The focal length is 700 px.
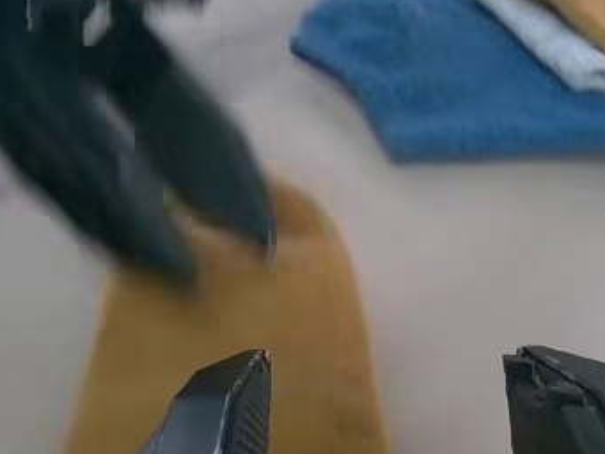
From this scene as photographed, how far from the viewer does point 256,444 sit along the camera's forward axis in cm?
8.3

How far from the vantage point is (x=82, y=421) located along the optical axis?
0.167m

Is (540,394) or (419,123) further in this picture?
(419,123)

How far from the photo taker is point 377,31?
0.902ft

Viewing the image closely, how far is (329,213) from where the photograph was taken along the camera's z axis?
229 millimetres

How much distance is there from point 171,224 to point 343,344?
0.055 meters

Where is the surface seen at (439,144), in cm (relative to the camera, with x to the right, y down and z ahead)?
(4.8, -2.9, 24.9)

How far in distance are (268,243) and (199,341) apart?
3.0 centimetres

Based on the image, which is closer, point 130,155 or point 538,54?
point 130,155

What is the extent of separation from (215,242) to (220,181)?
0.027 m

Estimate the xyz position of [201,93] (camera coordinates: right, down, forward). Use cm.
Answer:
(-2.6, -3.4, 18.8)

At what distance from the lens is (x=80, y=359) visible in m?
0.186

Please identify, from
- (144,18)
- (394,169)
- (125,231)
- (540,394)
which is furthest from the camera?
(394,169)

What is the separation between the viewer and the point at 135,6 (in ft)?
0.618

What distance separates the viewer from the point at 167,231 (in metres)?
0.156

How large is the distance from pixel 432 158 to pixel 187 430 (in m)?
0.199

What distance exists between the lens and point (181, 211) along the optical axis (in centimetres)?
18.7

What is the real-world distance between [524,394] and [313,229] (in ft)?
0.435

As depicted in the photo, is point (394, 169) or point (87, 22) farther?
point (394, 169)

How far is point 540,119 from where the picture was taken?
0.841 ft

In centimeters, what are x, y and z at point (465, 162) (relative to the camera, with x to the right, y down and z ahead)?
(6.0, -2.3, 25.7)

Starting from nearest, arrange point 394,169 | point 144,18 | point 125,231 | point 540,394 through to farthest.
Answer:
point 540,394
point 125,231
point 144,18
point 394,169

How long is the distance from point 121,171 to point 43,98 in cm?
2.3
